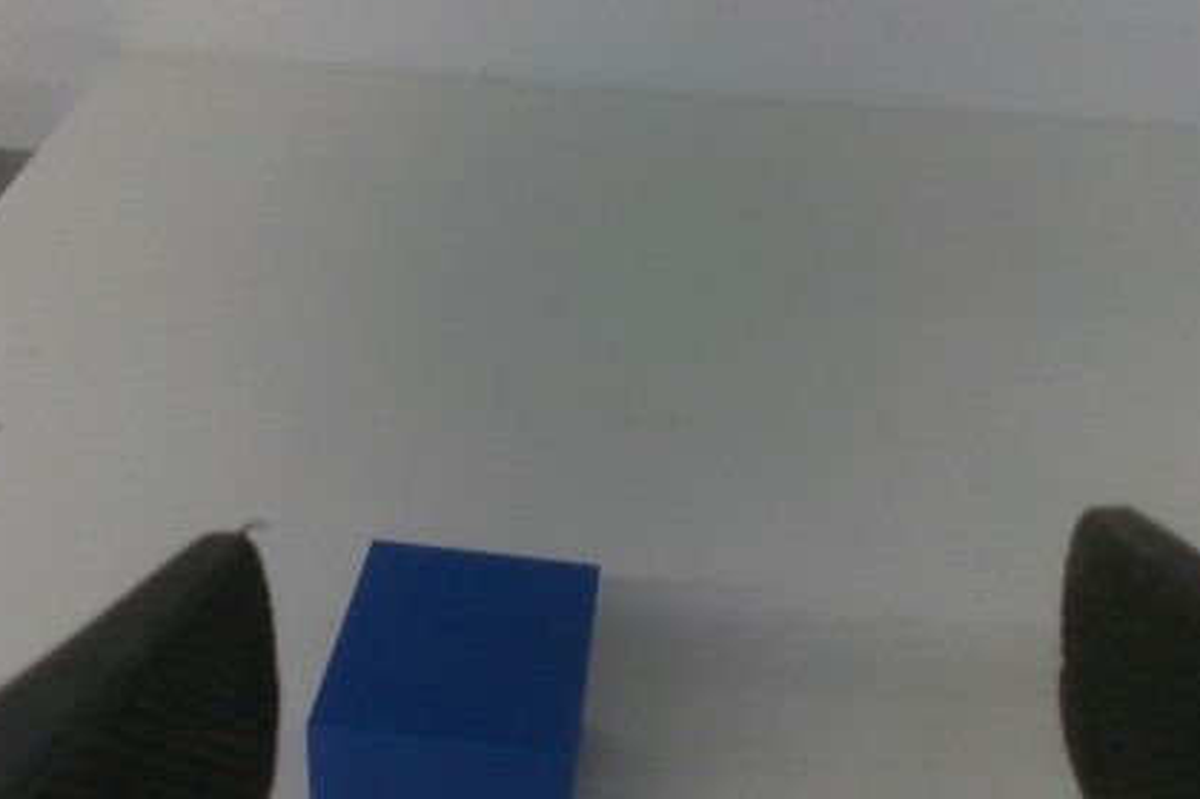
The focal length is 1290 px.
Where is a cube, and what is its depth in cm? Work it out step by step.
Position in the image: (456, 668)
Edge pixels: (329, 667), (585, 696)
Apparent size = √((585 − 329)² + (696 − 667)²) = 258 px
Actual size ≈ 5.1 cm
Depth = focal length × actual size / apparent size = 1290 × 5.1 / 258 = 25.5 cm
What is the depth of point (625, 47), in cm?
61.3
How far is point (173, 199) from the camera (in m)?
0.504
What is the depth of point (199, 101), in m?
0.578
